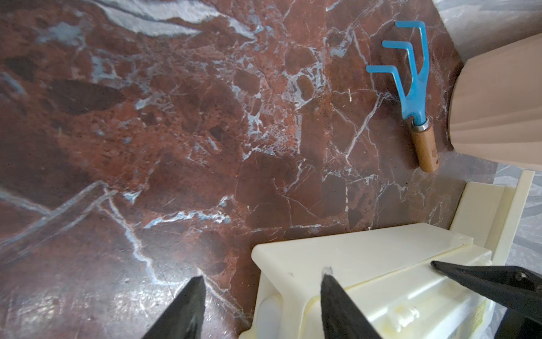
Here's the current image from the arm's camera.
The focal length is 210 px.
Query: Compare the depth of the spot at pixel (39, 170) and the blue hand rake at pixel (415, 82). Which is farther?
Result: The blue hand rake at pixel (415, 82) lies farther out.
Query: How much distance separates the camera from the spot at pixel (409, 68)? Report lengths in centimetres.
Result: The spot at pixel (409, 68) sits about 26.1 cm away.
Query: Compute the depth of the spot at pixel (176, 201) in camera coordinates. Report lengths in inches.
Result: 5.0 in from the camera.
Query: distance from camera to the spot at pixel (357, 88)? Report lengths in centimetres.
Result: Around 21.1 cm.
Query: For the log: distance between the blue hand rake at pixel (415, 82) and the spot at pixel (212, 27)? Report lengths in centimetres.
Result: It comes to 22.2 cm.
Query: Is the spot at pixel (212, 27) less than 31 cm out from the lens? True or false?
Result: true
